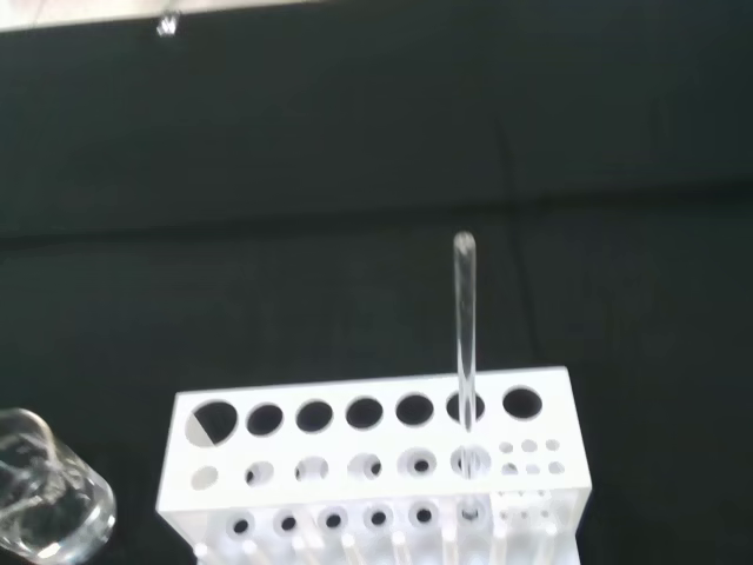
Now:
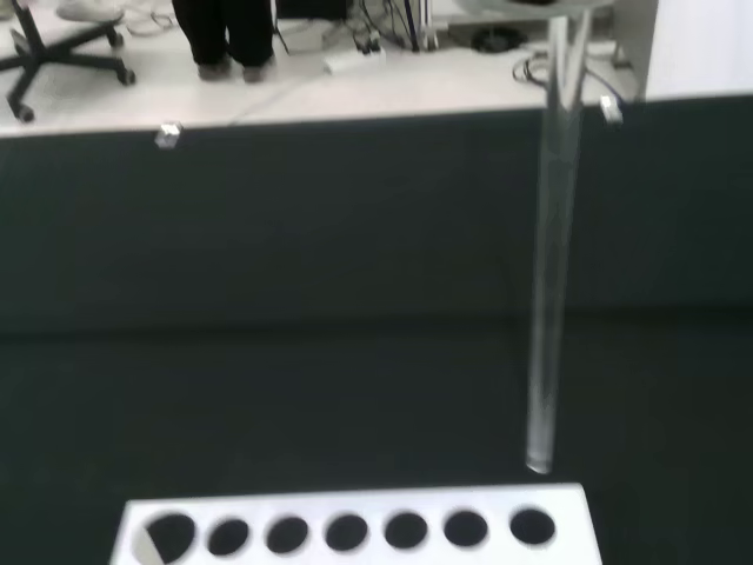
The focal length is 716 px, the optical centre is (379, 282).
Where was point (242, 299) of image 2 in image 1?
[256, 195]
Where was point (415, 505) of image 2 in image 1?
[423, 389]
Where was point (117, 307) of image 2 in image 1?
[139, 206]
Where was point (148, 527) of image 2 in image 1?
[197, 414]
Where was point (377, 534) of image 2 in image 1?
[390, 414]
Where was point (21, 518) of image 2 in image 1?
[81, 403]
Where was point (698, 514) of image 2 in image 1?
[672, 381]
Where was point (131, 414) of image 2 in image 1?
[166, 308]
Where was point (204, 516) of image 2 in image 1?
[243, 403]
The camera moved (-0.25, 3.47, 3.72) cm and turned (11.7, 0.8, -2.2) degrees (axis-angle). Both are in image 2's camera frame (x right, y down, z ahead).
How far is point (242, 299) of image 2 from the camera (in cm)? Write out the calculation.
Same point in image 1: (256, 195)
Lens distortion: small
With the camera's turn undone = (256, 195) rotated by (-11.7, -0.8, 2.2) degrees = (247, 337)
Parallax in y = 337 - 299 = 38 px
Pixels from centre = 337 - 282 = 55 px
Depth = (focal length · move down - pixels from centre · move ahead) / parallax = (716 · 3.47 - 55 · 3.72) / 38 = (2484.52 - 204.6) / 38 = 2279.92 / 38 = 60.0 cm
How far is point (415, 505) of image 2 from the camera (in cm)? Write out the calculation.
Same point in image 1: (423, 389)
Lens distortion: small
With the camera's turn undone = (423, 389) rotated by (-11.7, -0.8, 2.2) degrees = (408, 547)
Parallax in y = 547 - 505 = 42 px
Pixels from centre = 547 - 282 = 265 px
Depth = (focal length · move down - pixels from centre · move ahead) / parallax = (716 · 3.47 - 265 · 3.72) / 42 = (2484.52 - 985.8) / 42 = 1498.72 / 42 = 35.7 cm
